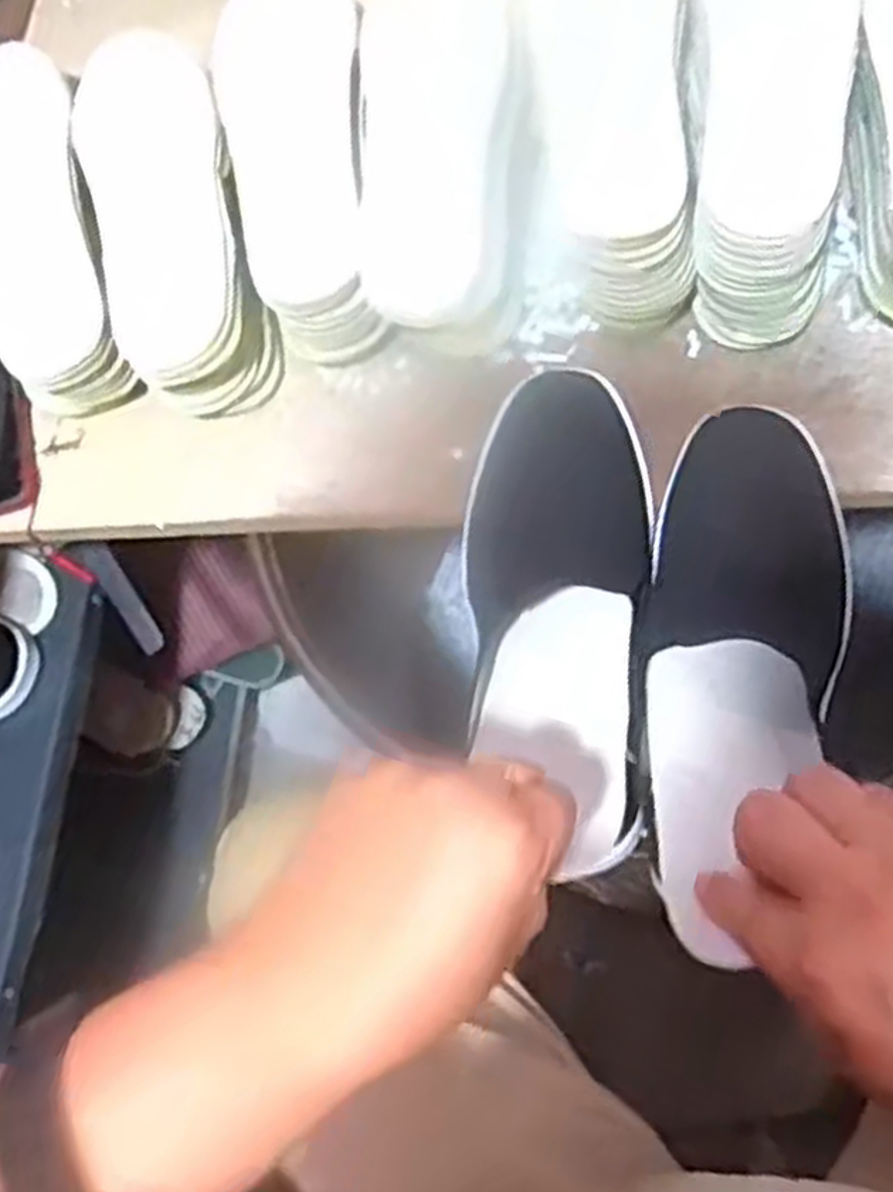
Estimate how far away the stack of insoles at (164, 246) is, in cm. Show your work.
Opposite edges: (114, 38), (218, 418)
Actual span: about 23.1 cm
Span in pixels = sqrt((218 - 114)^2 + (418 - 38)^2) = 394 px
Focal length: about 1070 px
Depth = focal length * actual span / span in pixels = 1070 * 23.1 / 394 = 62.7 cm
